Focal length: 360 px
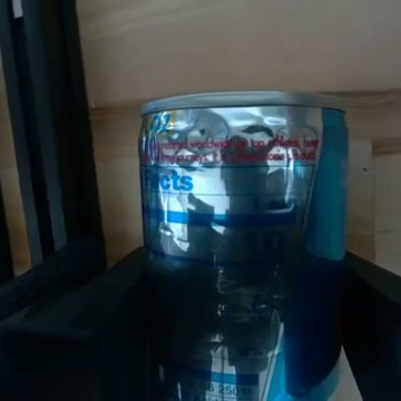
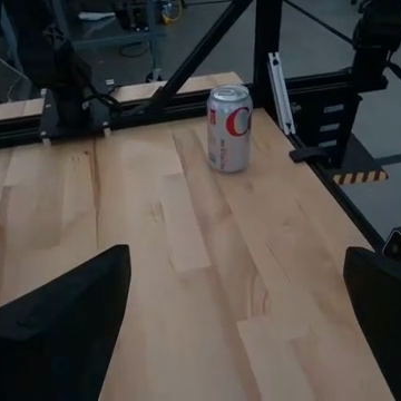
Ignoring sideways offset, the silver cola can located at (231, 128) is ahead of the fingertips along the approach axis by 0.417 metres.
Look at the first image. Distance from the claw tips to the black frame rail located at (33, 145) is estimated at 0.086 metres.
